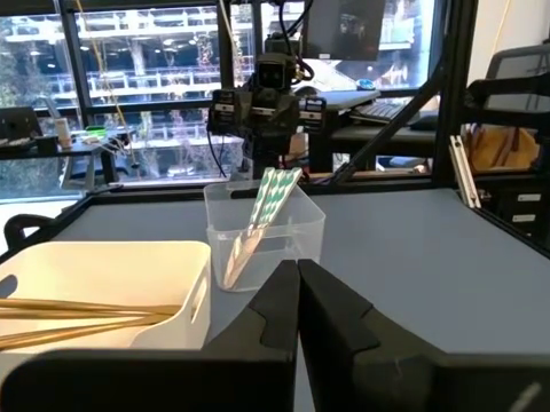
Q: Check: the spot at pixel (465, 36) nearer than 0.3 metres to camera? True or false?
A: false
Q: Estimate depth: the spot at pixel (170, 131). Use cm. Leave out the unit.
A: 348.5
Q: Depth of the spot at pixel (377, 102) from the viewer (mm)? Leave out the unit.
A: 1477
